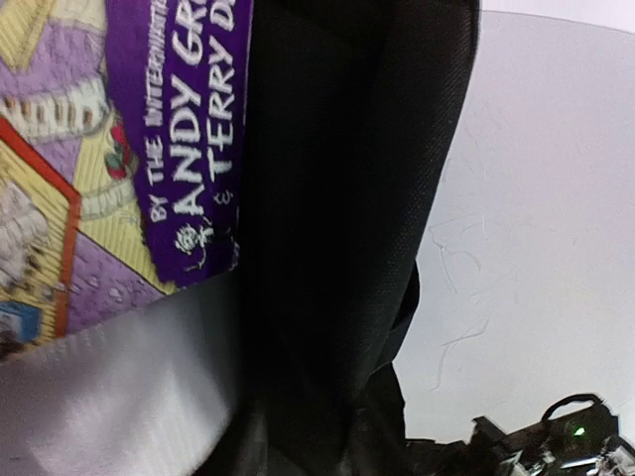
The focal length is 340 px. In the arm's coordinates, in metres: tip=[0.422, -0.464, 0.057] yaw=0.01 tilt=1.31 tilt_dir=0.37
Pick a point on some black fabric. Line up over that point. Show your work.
Black fabric: pixel (324, 321)
Where the gripper would land: (310, 402)
Error right in the image ≈ 0.002 m
Error up in the image ≈ 0.026 m
Image right, in the arm's axes = (cos(yaw), sin(yaw)) = (cos(0.01), sin(0.01)) = (1.000, 0.010)
Image up, in the arm's axes = (-sin(yaw), cos(yaw)) = (-0.010, 1.000)
Move = error right · image right + error up · image up = 0.002 · (1.000, 0.010) + 0.026 · (-0.010, 1.000) = (0.002, 0.026) m
New position = tip + move = (0.422, -0.464) + (0.002, 0.026) = (0.424, -0.438) m
Length of the move = √(0.002² + 0.026²) = 0.026 m
Lined up to begin with (within 0.02 m)? 0.026 ≥ 0.02, so no
